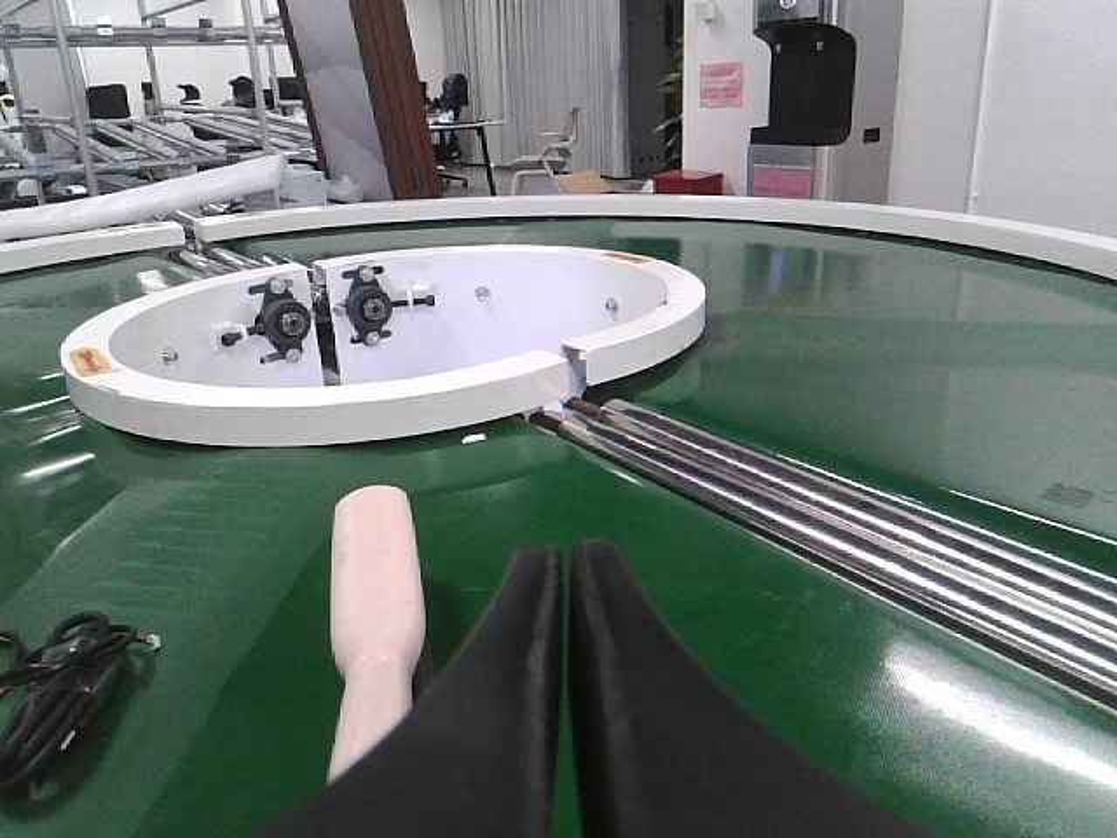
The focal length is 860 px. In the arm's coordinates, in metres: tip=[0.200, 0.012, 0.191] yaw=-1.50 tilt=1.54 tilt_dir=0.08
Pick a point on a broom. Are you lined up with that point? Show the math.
Broom: at (376, 594)
Where the gripper would land, going straight down: below the image
Offset right in the image ≈ -0.078 m
Offset up in the image ≈ 0.196 m
Image right, in the arm's axes = (cos(yaw), sin(yaw)) = (cos(-1.50), sin(-1.50)) = (0.071, -0.997)
Image up, in the arm's axes = (-sin(yaw), cos(yaw)) = (0.997, 0.071)
Move = offset right × image right + offset up × image up = -0.078 × (0.071, -0.997) + 0.196 × (0.997, 0.071) = (0.190, 0.092) m
Target = tip + move = (0.200, 0.012) + (0.190, 0.092) = (0.390, 0.104) m
Distance to move = √(0.190² + 0.092²) = 0.211 m
Lined up (within 0.02 m)? 0.211 ≥ 0.02, so no
